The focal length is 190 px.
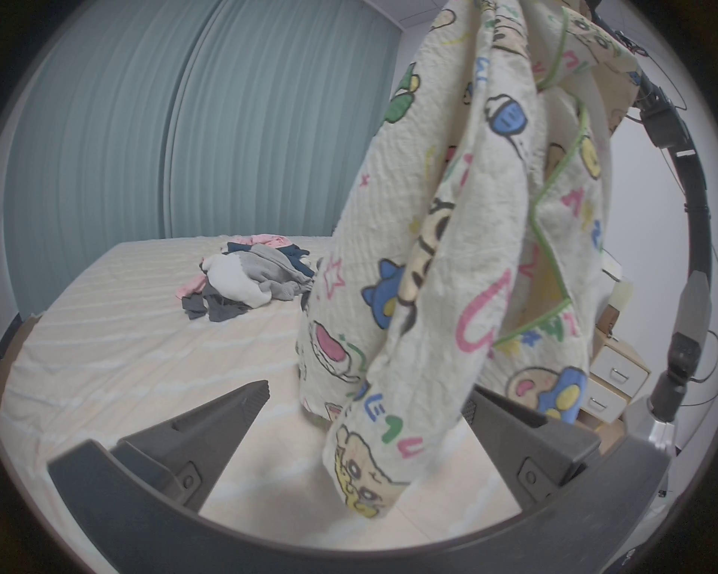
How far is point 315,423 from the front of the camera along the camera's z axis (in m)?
0.208

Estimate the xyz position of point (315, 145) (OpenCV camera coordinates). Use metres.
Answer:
(-0.342, -1.126, 1.321)

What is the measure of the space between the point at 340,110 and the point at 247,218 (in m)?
1.188

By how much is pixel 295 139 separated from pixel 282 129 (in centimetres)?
13.1

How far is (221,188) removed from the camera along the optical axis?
1.050 meters

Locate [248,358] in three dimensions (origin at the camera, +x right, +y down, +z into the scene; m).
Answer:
(-0.177, 0.116, 0.278)

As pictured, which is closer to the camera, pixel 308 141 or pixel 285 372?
pixel 285 372

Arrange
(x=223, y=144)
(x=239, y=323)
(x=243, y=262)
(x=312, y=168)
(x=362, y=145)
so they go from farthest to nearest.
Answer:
(x=362, y=145) > (x=312, y=168) > (x=223, y=144) > (x=243, y=262) > (x=239, y=323)

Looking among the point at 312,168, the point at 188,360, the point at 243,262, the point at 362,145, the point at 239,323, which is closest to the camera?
the point at 188,360

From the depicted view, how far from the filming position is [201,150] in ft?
2.781

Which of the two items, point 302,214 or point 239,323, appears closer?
point 239,323

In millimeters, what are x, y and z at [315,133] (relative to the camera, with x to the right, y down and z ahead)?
(-333, -1218, 1270)

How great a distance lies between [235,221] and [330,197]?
2.717 ft

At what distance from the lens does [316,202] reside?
1564mm

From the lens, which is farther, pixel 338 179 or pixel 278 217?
pixel 338 179

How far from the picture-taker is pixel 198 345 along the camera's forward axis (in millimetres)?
267

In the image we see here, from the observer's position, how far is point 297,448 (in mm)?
174

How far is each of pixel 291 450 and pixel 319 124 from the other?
1842mm

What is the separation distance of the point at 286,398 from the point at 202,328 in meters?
0.230

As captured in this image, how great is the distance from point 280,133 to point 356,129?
0.719m

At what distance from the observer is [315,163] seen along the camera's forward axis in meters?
1.394

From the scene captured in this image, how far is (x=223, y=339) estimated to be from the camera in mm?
299

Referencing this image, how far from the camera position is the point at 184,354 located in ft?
0.793
